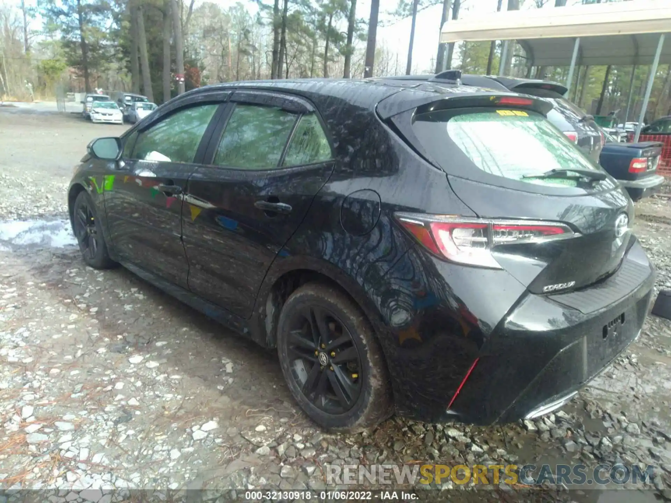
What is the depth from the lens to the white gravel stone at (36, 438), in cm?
241.4
